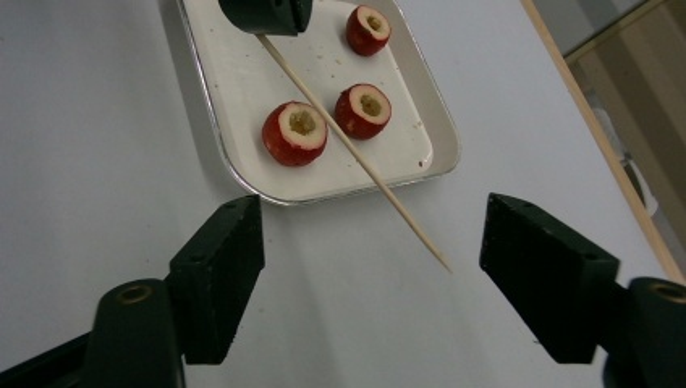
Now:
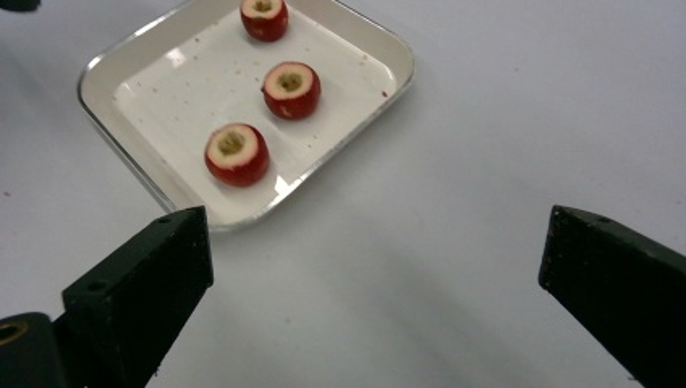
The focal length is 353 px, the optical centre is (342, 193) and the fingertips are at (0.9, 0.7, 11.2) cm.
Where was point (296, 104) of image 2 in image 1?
[366, 127]
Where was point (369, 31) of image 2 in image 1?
[437, 109]
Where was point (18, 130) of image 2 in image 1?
out of view
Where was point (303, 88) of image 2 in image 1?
[378, 118]
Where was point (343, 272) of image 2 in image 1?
[326, 292]
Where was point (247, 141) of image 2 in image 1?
[316, 130]
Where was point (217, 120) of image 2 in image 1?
[283, 85]
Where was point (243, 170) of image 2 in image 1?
[299, 153]
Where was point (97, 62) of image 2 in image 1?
out of view
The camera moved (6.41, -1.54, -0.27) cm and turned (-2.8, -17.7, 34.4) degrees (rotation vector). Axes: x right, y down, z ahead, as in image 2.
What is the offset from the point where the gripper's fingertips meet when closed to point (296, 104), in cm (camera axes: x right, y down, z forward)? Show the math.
Match in image 1: (366, 127)
Lens distortion: small
With the camera's turn undone = (366, 127) rotated by (2.8, 17.7, -34.4) degrees = (424, 71)
Shift in x = 424 − 296 = 128 px
Pixels from centre = 424 − 342 = 82 px
Depth = (focal length × move right − pixels from centre × move ahead) / shift = (353 × 6.41 − 82 × (-0.27)) / 128 = (2262.73 − (-22.14)) / 128 = 2284.87 / 128 = 17.9 cm
Right of the camera = (x − centre x) × depth / focal length = (296 − 342) × 17.9 / 353 = -2.3 cm
Down from the camera = (y − centre y) × depth / focal length = (104 − 193) × 17.9 / 353 = -4.5 cm
From the fingertips = (right, down, depth) − fingertips = (-2.3, -4.5, 17.9) − (0.9, 0.7, 11.2) = (-3.2, -5.2, 6.7) cm
If I closed now, would that point be between the fingertips? no
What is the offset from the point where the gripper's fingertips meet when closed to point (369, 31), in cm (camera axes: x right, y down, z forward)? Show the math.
Match in image 1: (437, 109)
Lens distortion: small
With the camera's turn undone = (437, 109) rotated by (2.8, 17.7, -34.4) degrees = (481, 2)
Shift in x = 481 − 369 = 112 px
Pixels from centre = 481 − 342 = 139 px
Depth = (focal length × move right − pixels from centre × move ahead) / shift = (353 × 6.41 − 139 × (-0.27)) / 112 = (2262.73 − (-37.53)) / 112 = 2300.26 / 112 = 20.5 cm
Right of the camera = (x − centre x) × depth / focal length = (369 − 342) × 20.5 / 353 = 1.6 cm
Down from the camera = (y − centre y) × depth / focal length = (31 − 193) × 20.5 / 353 = -9.4 cm
From the fingertips = (right, down, depth) − fingertips = (1.6, -9.4, 20.5) − (0.9, 0.7, 11.2) = (0.7, -10.1, 9.3) cm
If I closed now, would that point be between the fingertips? no
